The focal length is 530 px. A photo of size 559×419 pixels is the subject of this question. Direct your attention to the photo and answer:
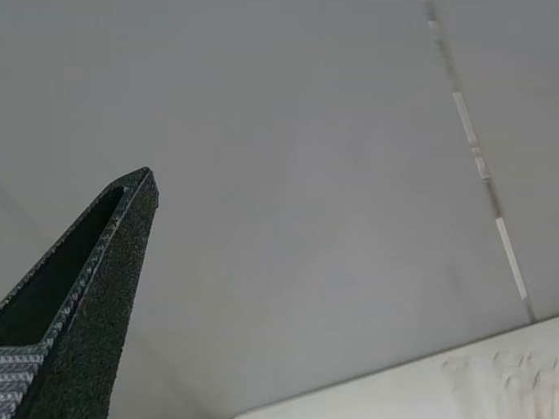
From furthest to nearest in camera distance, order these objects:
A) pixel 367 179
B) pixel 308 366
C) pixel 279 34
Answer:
pixel 308 366
pixel 367 179
pixel 279 34

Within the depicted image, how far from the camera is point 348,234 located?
501 mm

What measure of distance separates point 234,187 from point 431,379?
0.297m

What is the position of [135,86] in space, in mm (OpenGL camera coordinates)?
(-116, 100, -435)

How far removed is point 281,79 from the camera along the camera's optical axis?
423mm

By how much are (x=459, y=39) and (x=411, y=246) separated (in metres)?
0.200

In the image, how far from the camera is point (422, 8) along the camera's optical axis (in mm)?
385

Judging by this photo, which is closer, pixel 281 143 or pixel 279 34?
pixel 279 34

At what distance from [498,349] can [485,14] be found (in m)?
0.345

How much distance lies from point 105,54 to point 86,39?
17 mm

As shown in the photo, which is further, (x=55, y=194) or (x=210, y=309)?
(x=210, y=309)

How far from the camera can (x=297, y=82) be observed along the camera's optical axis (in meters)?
0.424

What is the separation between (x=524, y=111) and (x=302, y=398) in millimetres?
407

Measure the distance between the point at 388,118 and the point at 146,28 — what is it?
0.670ft

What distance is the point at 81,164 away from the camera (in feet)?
1.575

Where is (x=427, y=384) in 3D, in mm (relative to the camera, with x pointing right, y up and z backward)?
(159, -187, -555)

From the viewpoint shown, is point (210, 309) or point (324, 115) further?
point (210, 309)

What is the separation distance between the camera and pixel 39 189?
49.8 cm

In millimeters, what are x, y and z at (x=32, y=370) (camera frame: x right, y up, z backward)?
(-33, -21, -73)

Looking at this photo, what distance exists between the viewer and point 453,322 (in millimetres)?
555

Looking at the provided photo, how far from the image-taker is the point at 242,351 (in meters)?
0.602

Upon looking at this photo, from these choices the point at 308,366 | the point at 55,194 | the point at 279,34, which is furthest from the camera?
the point at 308,366

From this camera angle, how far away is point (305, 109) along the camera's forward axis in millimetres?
436
